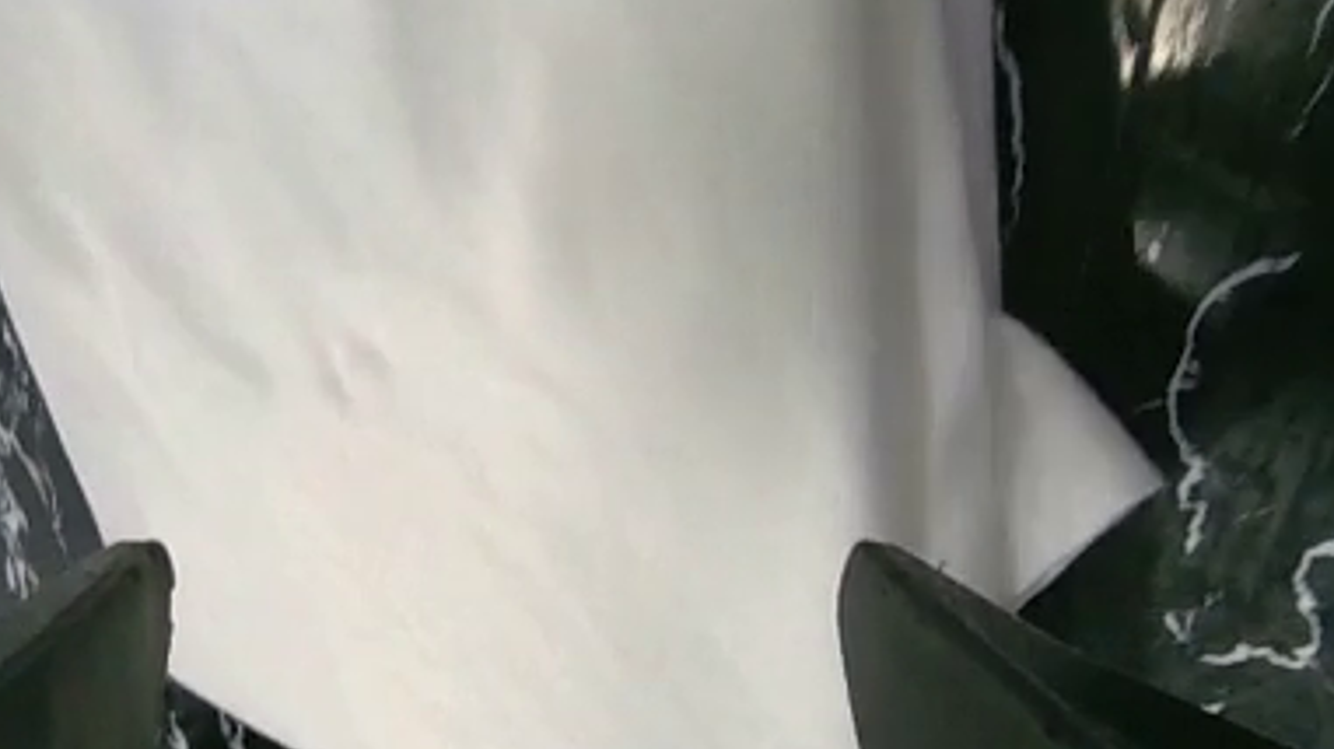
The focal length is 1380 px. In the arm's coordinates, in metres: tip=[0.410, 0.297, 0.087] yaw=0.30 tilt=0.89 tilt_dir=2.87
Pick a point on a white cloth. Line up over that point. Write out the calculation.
White cloth: at (439, 33)
Spot straight below the gripper: (747, 438)
Error right in the picture ≈ -0.054 m
Error up in the picture ≈ 0.046 m
Picture right, in the arm's axes = (cos(yaw), sin(yaw)) = (cos(0.30), sin(0.30)) = (0.955, 0.296)
Picture up, in the arm's axes = (-sin(yaw), cos(yaw)) = (-0.296, 0.955)
Move = error right × picture right + error up × picture up = -0.054 × (0.955, 0.296) + 0.046 × (-0.296, 0.955) = (-0.065, 0.028) m
Target = tip + move = (0.410, 0.297) + (-0.065, 0.028) = (0.345, 0.325) m
Distance to move = √((-0.065)² + 0.028²) = 0.071 m
Lined up before moving (within 0.02 m)? 0.071 ≥ 0.02, so no
